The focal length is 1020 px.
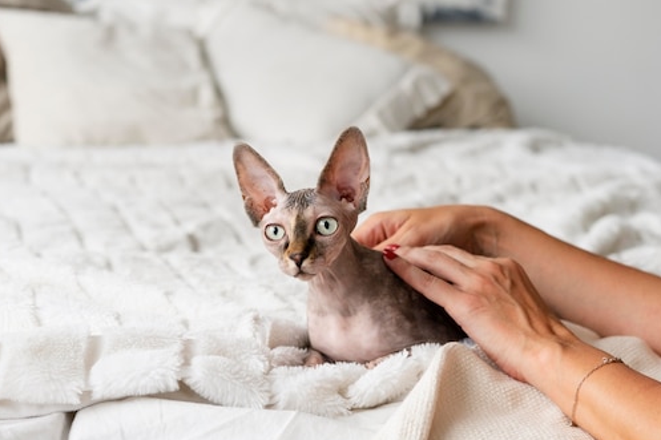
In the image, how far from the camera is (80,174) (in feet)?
6.20

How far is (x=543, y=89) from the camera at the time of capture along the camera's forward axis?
11.9ft

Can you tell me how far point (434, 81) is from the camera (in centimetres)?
271

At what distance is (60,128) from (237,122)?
448 mm

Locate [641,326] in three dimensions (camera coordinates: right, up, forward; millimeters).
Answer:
(355, -121, 1168)

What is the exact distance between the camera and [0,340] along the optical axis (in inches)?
35.2

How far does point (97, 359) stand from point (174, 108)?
1.57 meters

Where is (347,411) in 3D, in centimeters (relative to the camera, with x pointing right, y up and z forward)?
(2, -17, 91)

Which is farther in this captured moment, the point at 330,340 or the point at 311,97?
the point at 311,97

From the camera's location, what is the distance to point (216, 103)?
250cm

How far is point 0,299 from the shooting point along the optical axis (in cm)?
105

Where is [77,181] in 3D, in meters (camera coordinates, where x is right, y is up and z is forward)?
(-0.46, 0.07, 1.85)

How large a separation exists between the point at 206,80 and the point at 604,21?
176cm

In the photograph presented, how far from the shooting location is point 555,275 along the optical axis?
121 cm

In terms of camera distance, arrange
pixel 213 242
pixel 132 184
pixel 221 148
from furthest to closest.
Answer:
1. pixel 221 148
2. pixel 132 184
3. pixel 213 242

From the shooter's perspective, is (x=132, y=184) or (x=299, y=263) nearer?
(x=299, y=263)

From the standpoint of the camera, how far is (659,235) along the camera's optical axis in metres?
1.69

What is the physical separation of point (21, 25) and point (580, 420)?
195 cm

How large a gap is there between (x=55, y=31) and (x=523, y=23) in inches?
69.2

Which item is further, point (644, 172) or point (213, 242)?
point (644, 172)

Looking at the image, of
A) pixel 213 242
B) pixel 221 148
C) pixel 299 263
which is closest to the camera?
pixel 299 263

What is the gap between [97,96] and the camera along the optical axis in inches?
93.0

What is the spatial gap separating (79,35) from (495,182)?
43.4 inches
